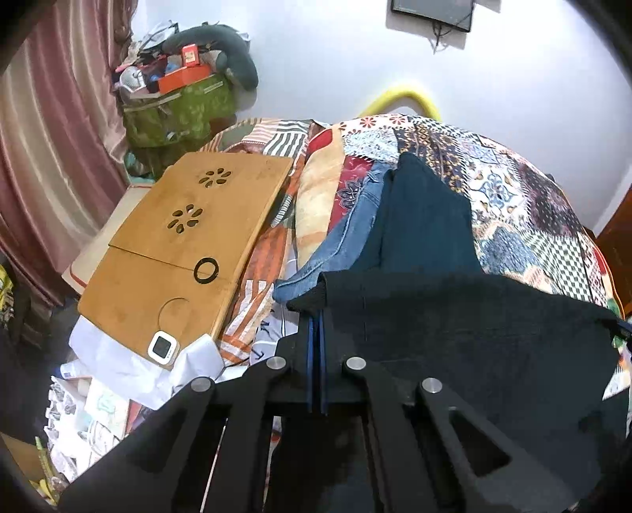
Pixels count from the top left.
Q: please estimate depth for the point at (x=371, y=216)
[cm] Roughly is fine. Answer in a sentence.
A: The point at (x=371, y=216) appears at a camera distance of 35 centimetres.
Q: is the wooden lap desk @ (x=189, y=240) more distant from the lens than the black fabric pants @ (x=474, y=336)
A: Yes.
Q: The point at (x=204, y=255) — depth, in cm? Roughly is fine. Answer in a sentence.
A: In camera coordinates, the point at (x=204, y=255) has a depth of 38 centimetres.
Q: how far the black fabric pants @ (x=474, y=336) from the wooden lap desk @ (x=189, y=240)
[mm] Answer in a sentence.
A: Going straight from the black fabric pants @ (x=474, y=336) to the wooden lap desk @ (x=189, y=240) covers 440 millimetres.
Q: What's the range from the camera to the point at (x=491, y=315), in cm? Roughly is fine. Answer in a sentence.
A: The range from the camera to the point at (x=491, y=315) is 19 centimetres.
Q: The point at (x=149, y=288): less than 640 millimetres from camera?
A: Yes.
